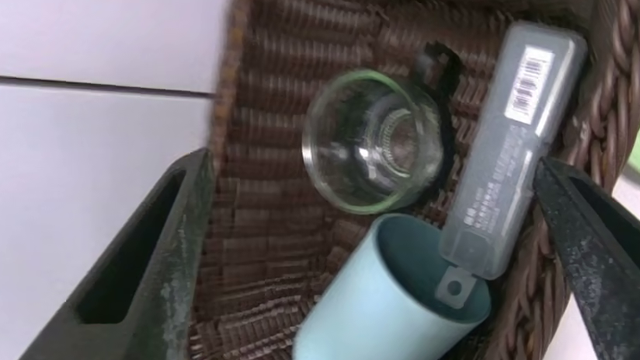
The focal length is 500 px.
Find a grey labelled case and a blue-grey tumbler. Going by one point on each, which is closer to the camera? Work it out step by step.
Grey labelled case: pixel (510, 144), depth ~ 20.7 cm
Blue-grey tumbler: pixel (355, 338), depth ~ 23.8 cm
Compare the depths: 20.7 < 23.8
Closer to the camera: grey labelled case
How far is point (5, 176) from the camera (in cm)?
22.0
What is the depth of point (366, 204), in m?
0.279
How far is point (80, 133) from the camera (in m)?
0.236
